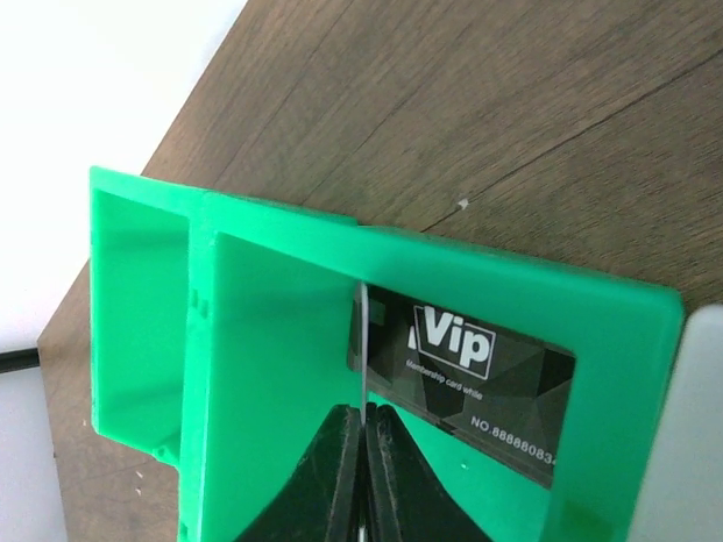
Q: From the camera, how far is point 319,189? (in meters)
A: It's roughly 0.217 meters from the lens.
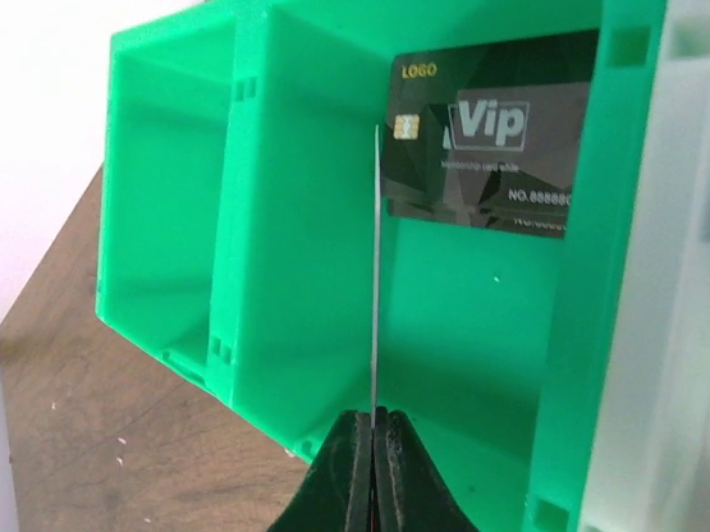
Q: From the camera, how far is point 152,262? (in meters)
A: It's roughly 0.265 meters from the lens.
